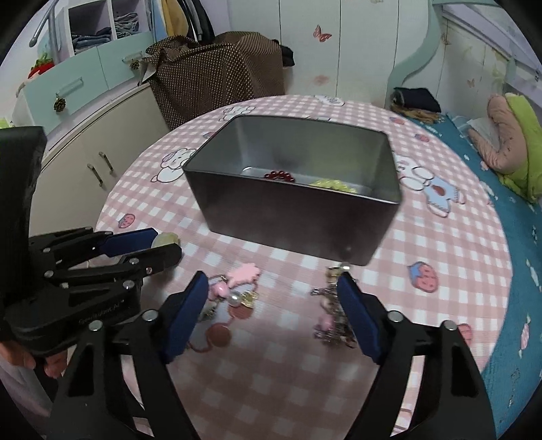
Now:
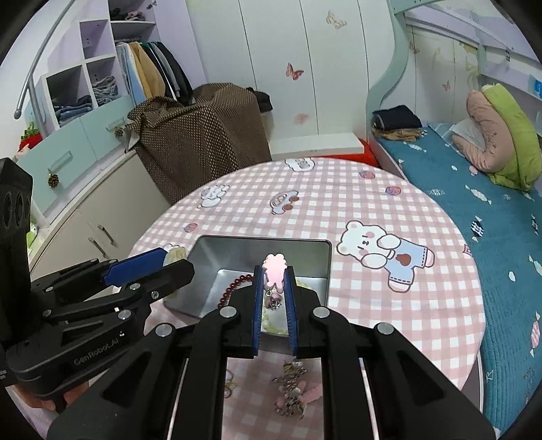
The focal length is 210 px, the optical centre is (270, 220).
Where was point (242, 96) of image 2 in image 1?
[267, 45]
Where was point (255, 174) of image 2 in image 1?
[282, 101]
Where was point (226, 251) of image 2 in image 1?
[262, 137]
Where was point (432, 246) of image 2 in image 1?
[462, 189]
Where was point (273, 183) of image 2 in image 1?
[303, 109]
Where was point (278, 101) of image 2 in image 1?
[300, 59]
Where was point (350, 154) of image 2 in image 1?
hidden
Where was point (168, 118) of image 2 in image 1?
[189, 53]
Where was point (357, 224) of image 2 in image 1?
hidden
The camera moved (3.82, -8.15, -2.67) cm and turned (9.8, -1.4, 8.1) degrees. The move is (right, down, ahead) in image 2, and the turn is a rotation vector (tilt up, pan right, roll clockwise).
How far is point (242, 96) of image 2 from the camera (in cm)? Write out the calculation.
Match in image 1: (267, 45)
Lens distortion: too large to triangulate
Depth by eye ≈ 91.5 cm
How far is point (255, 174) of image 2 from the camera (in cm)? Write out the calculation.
Match in image 1: (282, 101)
Lens distortion: too large to triangulate
Depth by eye ≈ 45.0 cm
